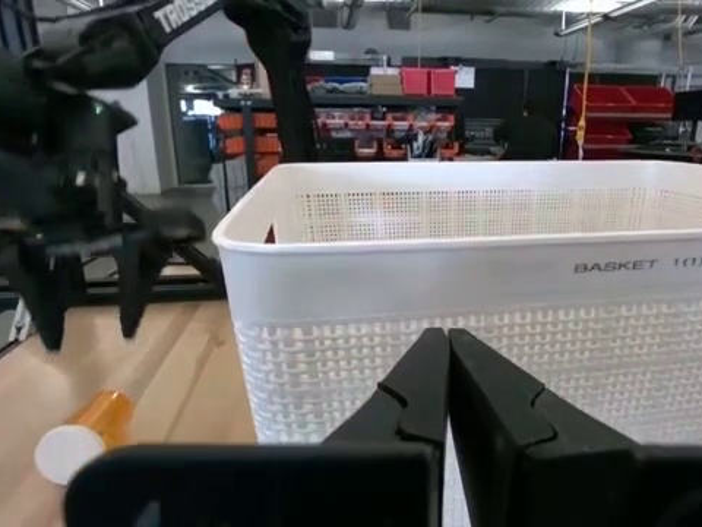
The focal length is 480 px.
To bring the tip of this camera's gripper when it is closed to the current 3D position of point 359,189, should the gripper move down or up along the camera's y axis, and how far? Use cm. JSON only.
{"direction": "up", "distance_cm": 8.2}

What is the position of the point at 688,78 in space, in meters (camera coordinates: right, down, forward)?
(3.282, -1.807, 4.263)

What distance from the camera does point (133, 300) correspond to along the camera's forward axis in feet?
1.306

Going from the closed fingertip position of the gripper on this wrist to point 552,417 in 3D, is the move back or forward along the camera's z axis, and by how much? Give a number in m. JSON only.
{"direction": "back", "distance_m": 0.046}

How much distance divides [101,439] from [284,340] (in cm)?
29.0

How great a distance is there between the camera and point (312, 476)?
3.5 centimetres

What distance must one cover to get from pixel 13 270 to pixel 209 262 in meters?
0.322

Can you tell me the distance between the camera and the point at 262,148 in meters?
2.341

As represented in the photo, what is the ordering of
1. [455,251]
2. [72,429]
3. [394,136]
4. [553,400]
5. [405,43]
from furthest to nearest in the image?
[405,43]
[394,136]
[72,429]
[455,251]
[553,400]

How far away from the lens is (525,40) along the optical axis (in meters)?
4.188

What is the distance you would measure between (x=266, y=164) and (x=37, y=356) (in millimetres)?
1903

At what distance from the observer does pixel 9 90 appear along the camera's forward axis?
363 millimetres

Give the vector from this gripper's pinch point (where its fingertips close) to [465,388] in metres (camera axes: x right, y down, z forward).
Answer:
(-0.001, 0.003, -0.027)

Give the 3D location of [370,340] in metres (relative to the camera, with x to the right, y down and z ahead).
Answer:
(0.006, 0.023, 0.139)

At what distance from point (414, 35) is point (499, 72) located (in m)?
0.881

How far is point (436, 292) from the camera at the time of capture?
13.4 centimetres

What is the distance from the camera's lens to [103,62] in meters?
0.394

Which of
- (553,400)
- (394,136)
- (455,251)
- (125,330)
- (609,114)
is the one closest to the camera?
(553,400)

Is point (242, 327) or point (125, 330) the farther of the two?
point (125, 330)

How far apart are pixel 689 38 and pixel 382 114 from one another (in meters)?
4.040

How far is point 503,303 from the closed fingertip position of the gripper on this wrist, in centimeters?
3.9

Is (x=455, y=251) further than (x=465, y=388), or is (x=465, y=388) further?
(x=455, y=251)

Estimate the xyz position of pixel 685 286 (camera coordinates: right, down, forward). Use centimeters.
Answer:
(10.7, 0.7, 14.0)

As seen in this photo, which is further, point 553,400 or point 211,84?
point 211,84

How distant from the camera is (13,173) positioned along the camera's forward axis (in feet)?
1.190

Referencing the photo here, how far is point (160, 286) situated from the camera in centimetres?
71.1
